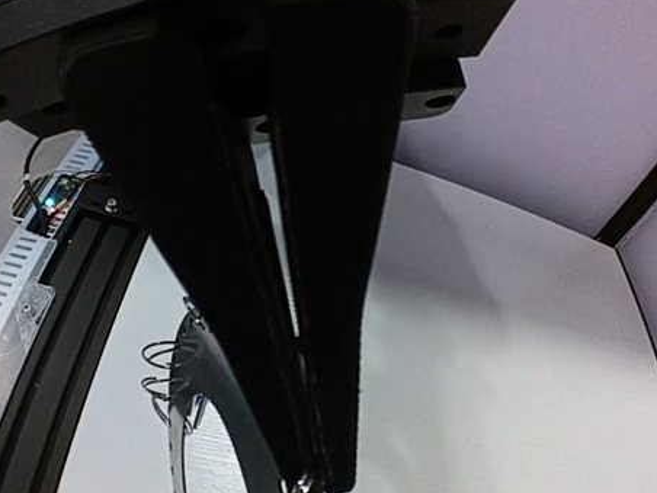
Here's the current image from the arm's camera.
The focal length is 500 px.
1. How far back from the lens is pixel (484,325)?
0.541 metres.
2. How far back from the lens is pixel (320,252)?
0.065 metres.
3. How far back from the lens is pixel (194,437)?
0.349 metres.
4. How far back from the lens is pixel (624,362)?
0.587 metres.
5. How far back from the lens is pixel (96,492)?
0.293 metres.
6. How far back from the lens is pixel (32,96)?
0.067 metres.
7. Check whether the distance from the camera to pixel (117,487) is below 0.2 metres. (yes/no)
No.
